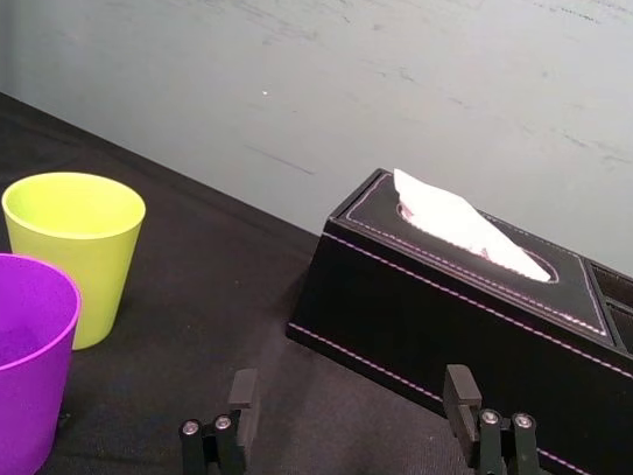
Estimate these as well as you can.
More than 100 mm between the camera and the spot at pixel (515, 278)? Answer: Yes
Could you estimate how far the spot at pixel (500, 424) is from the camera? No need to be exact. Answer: 149 mm
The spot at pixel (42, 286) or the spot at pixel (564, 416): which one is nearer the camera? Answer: The spot at pixel (42, 286)
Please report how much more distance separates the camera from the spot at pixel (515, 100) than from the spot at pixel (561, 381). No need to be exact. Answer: 319 mm
